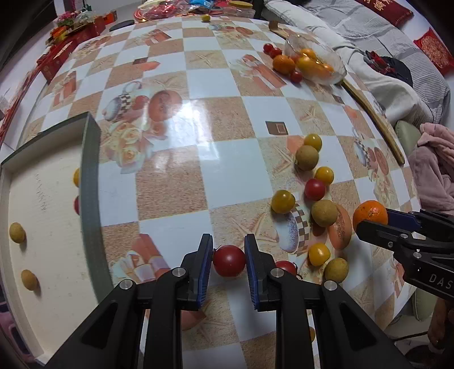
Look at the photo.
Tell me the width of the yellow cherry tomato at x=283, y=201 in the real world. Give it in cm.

2.2

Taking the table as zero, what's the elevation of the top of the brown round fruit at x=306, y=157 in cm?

2.2

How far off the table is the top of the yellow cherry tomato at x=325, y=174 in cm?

1.8

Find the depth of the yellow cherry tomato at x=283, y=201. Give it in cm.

14.7

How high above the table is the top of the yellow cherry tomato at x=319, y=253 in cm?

1.6

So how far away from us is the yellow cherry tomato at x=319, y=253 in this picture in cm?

14.1

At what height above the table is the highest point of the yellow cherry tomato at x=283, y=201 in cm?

1.8

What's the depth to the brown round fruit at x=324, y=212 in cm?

14.6

